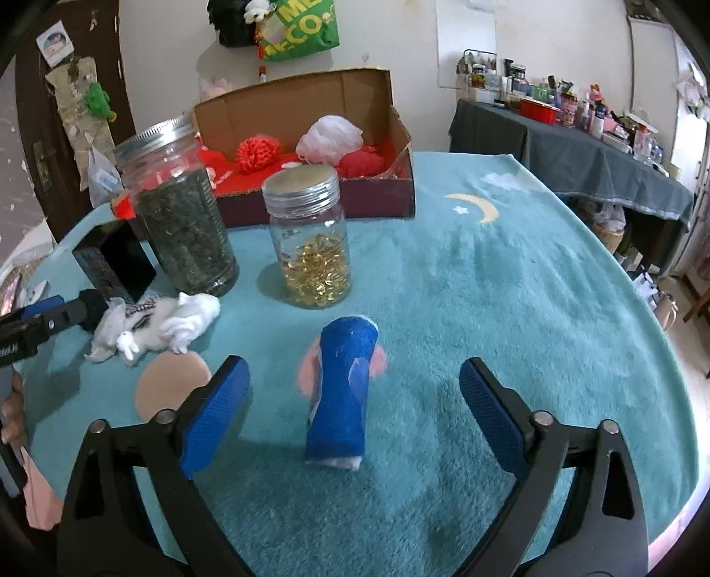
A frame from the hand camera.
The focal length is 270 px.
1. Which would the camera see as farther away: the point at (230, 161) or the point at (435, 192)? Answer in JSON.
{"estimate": "point at (230, 161)"}
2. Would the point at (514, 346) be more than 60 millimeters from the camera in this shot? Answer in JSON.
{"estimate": true}
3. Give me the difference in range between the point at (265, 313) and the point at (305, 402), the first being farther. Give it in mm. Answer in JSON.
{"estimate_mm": 47}
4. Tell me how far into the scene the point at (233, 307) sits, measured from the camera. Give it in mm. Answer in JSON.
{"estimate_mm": 177}
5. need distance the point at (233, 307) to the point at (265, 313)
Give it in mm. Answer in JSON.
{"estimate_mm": 27}
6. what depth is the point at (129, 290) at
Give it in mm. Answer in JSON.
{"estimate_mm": 180}
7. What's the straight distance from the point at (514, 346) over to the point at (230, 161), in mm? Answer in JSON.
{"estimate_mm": 528}
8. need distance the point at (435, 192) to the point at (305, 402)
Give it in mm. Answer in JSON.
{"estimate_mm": 253}
